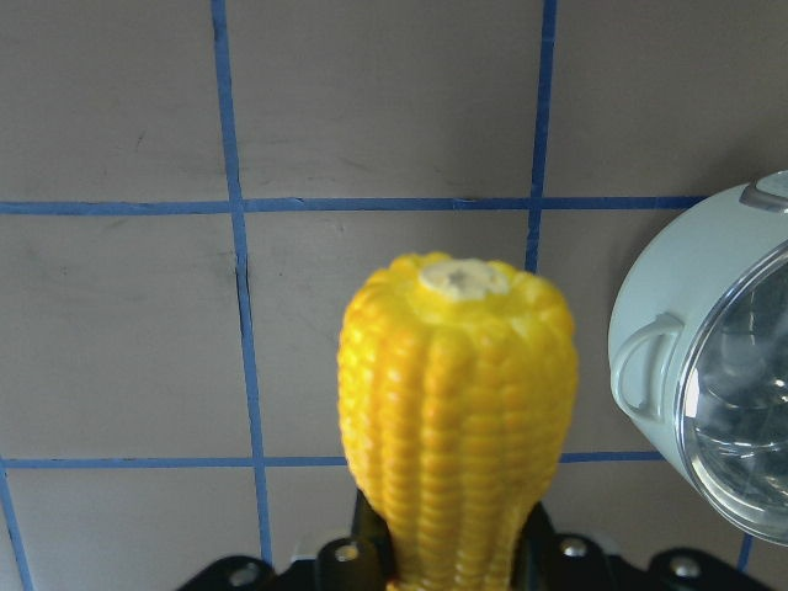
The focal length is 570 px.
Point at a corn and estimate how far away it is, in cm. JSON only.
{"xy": [458, 357], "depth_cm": 10.1}
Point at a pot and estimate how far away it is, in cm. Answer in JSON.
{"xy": [698, 320], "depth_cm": 35.8}
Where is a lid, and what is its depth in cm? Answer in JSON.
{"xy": [751, 368], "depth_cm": 44.5}
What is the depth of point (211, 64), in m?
0.422
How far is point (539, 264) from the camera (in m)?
0.476
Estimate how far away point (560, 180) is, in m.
0.455
